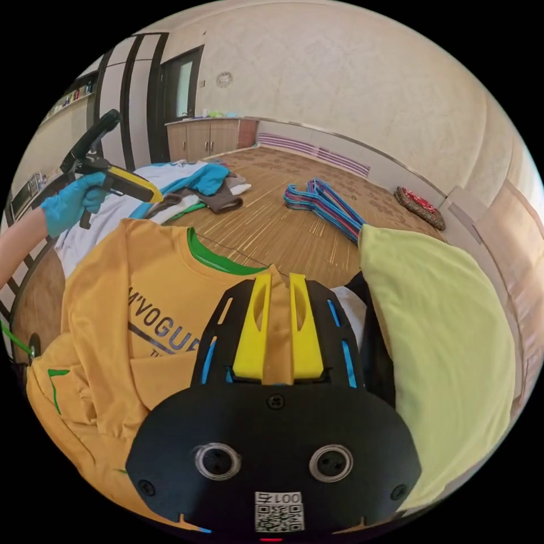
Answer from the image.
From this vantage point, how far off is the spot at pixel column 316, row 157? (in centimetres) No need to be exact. 149 centimetres.
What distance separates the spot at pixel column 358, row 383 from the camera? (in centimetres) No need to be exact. I'd estimate 5 centimetres.
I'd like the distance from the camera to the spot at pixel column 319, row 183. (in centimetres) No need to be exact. About 72 centimetres from the camera.
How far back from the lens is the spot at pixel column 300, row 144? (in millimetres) Its depth is about 1459 millimetres.
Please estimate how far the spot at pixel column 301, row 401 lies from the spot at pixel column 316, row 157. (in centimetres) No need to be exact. 208 centimetres
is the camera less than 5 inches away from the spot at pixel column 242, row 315 Yes.
